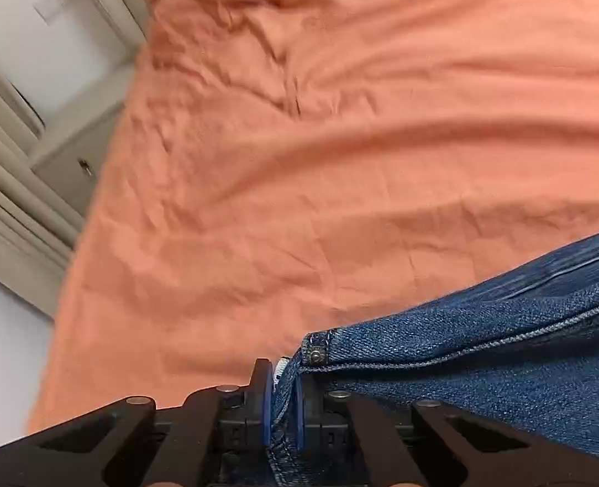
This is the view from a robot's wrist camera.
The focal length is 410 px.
Which is further off, the orange sheet located at column 340, row 153 or the cream nightstand located at column 74, row 166?

the cream nightstand

Who's closer to the camera, point column 161, row 198 or point column 587, row 83?

point column 587, row 83

For this image, determine the depth of point column 262, row 137.

379 mm

Tell me the distance between the camera and point column 487, row 227.

254 mm

Please compute the straight-line distance between the orange sheet located at column 340, row 153 and the cream nightstand located at column 74, row 166.

967 mm

Guess how far point column 164, row 165 is from the lens.

472 mm

what depth is point column 357, row 93 at

398 mm

Depth to point column 0, row 321, please.

898 mm

